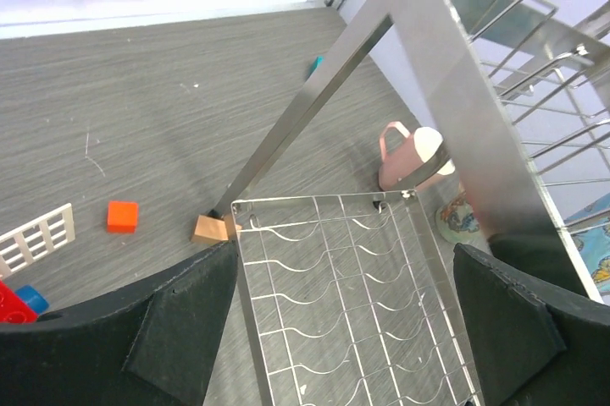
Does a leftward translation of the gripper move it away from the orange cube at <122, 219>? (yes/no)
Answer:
no
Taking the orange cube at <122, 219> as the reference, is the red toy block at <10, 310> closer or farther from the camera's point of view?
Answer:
closer
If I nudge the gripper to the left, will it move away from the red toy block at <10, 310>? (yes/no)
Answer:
no
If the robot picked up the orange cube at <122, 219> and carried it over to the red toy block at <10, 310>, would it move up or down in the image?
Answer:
down
